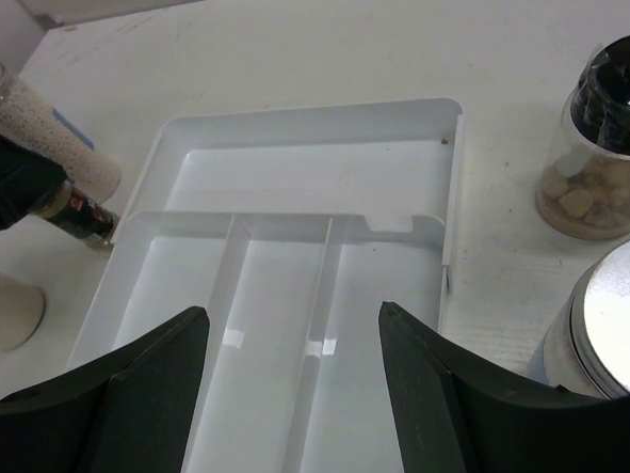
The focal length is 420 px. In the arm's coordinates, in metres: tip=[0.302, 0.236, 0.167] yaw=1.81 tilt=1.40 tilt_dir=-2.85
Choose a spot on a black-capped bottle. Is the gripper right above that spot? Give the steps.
Black-capped bottle: at (602, 138)
Spot straight below the gripper: (373, 396)
Error right in the image ≈ 0.140 m
Error up in the image ≈ 0.092 m
Image right, in the arm's axes = (cos(yaw), sin(yaw)) = (cos(1.81), sin(1.81)) = (-0.237, 0.972)
Image up, in the arm's axes = (-sin(yaw), cos(yaw)) = (-0.972, -0.237)
Move = error right × image right + error up × image up = 0.140 × (-0.237, 0.972) + 0.092 × (-0.972, -0.237) = (-0.123, 0.114) m
Goal = tip + move = (0.302, 0.236) + (-0.123, 0.114) = (0.179, 0.350) m
Distance to move = √((-0.123)² + 0.114²) = 0.168 m
Lined up (within 0.02 m)? 0.168 ≥ 0.02, so no
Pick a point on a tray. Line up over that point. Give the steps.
Tray: at (285, 319)
Spot straight below the gripper: (373, 396)
Error right in the image ≈ -0.060 m
Error up in the image ≈ 0.059 m
Image right, in the arm's axes = (cos(yaw), sin(yaw)) = (cos(1.81), sin(1.81)) = (-0.237, 0.972)
Image up, in the arm's axes = (-sin(yaw), cos(yaw)) = (-0.972, -0.237)
Move = error right × image right + error up × image up = -0.060 × (-0.237, 0.972) + 0.059 × (-0.972, -0.237) = (-0.043, -0.072) m
Goal = tip + move = (0.302, 0.236) + (-0.043, -0.072) = (0.259, 0.164) m
Distance to move = √((-0.043)² + (-0.072)²) = 0.084 m
Lined up to begin with (within 0.02 m)? 0.084 ≥ 0.02, so no
